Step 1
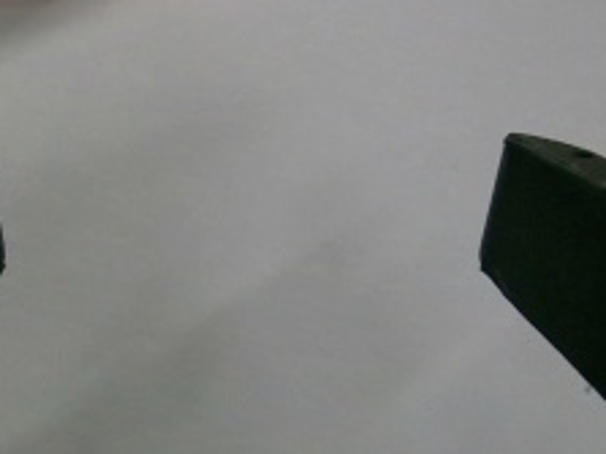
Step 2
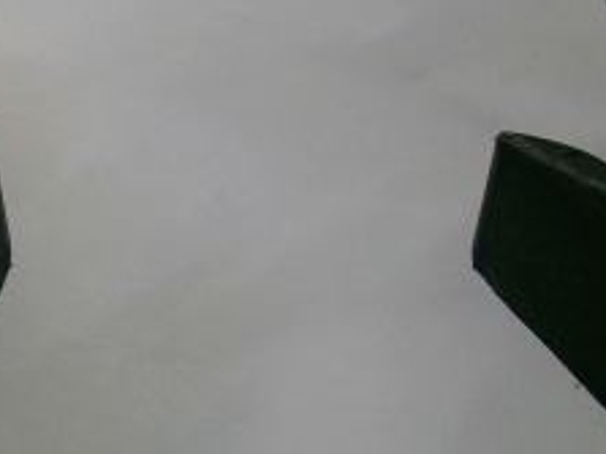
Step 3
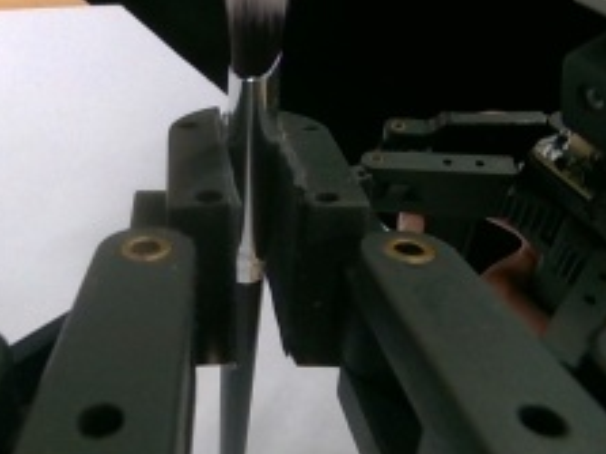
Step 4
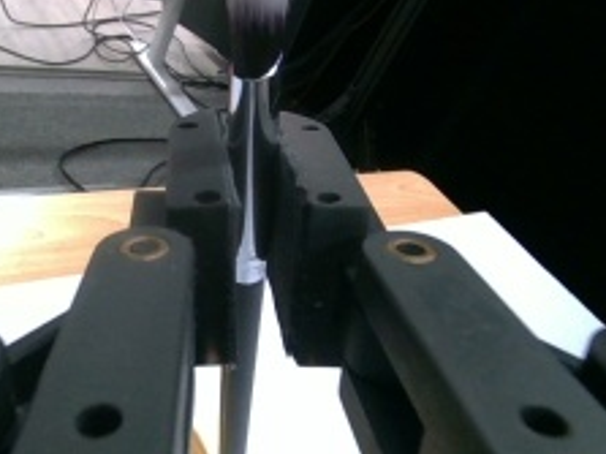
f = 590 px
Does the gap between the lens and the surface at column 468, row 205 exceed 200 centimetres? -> no
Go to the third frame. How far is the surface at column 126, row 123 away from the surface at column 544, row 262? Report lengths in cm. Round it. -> Straight line: 31 centimetres.
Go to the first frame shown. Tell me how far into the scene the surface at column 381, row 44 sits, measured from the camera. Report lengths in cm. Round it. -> It's 21 centimetres away.
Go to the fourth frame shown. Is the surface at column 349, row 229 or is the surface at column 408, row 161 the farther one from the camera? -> The surface at column 408, row 161 is more distant.
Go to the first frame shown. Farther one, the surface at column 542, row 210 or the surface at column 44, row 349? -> The surface at column 44, row 349 is further.
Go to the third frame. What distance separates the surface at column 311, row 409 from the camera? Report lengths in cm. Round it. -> 33 centimetres from the camera.
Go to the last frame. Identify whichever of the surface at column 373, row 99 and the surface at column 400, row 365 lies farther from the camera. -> The surface at column 373, row 99.
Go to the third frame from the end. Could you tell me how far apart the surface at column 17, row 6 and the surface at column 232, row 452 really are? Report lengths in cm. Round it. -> Around 25 centimetres.
